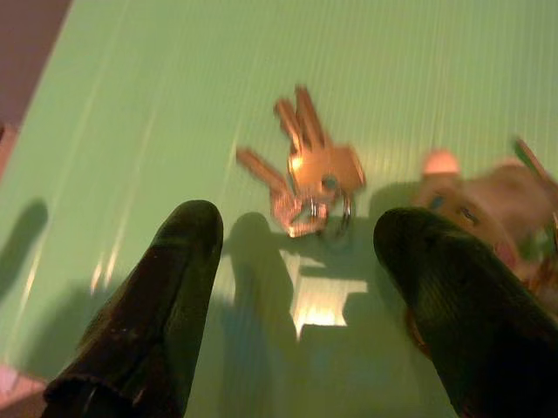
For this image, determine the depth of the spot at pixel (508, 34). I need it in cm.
11.8 centimetres
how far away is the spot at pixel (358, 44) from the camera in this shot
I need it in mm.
134 millimetres
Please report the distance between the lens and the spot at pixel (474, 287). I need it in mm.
65 millimetres
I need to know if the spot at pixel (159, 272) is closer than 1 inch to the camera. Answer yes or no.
No
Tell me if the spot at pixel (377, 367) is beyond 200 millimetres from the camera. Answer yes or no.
No
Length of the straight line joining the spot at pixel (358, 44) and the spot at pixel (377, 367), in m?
0.114 metres
